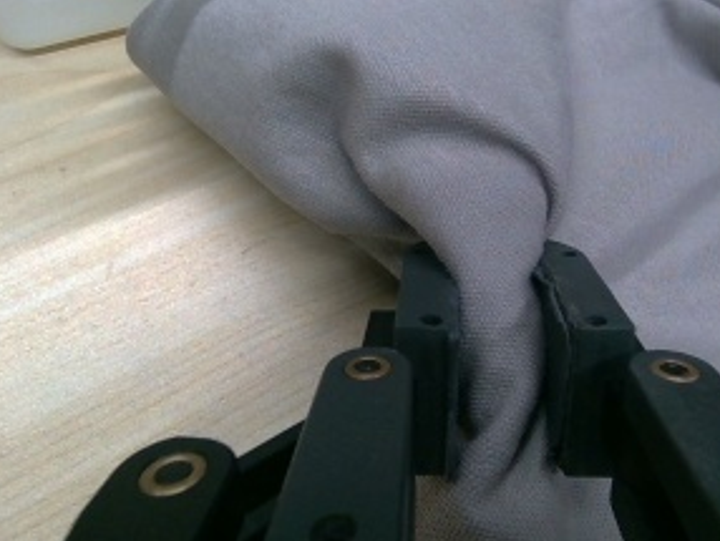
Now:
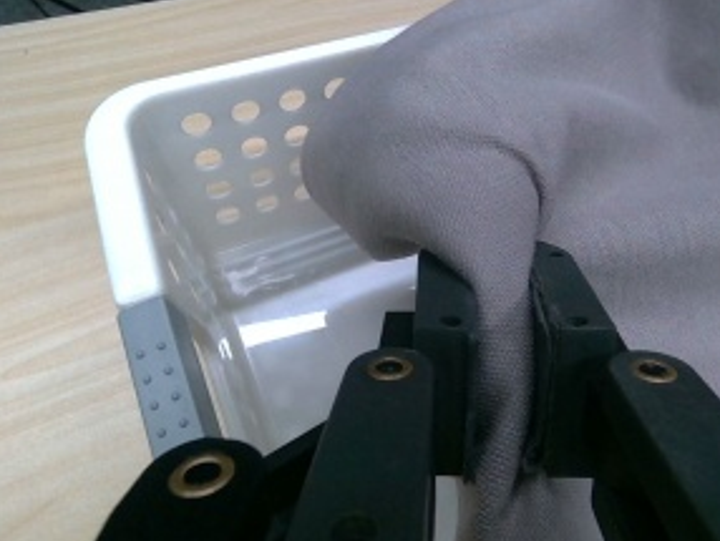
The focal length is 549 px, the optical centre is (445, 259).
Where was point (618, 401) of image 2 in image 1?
on the gripper
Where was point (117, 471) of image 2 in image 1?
out of view
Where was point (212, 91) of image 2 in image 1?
out of view
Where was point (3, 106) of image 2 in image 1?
out of view
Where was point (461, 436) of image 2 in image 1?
on the gripper
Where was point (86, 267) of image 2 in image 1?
out of view
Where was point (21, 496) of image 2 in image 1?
out of view
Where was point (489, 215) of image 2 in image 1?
moved
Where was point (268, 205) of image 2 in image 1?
out of view
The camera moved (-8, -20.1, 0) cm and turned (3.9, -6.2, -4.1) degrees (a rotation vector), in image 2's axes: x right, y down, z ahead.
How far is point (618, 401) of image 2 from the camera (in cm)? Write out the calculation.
Match in image 1: it moves with the camera, so can't triangulate
Depth ≈ 6.6 cm
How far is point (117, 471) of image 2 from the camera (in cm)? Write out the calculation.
Match in image 1: out of view, so can't triangulate
Depth ≈ 17.9 cm
